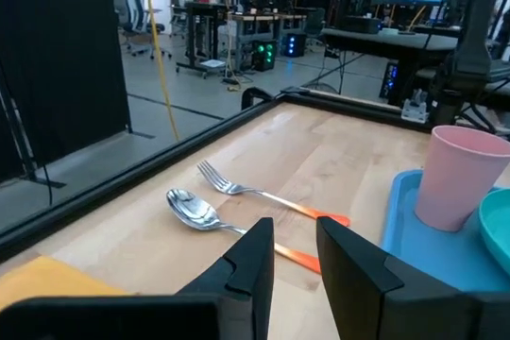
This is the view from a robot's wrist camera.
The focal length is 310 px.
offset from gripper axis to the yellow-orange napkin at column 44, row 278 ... left: 19 cm; down: 11 cm
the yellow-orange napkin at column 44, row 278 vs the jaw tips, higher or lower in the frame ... lower
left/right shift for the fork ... left: 7 cm
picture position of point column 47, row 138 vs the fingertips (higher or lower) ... higher
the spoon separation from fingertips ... 24 cm
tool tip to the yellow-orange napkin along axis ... 11 cm
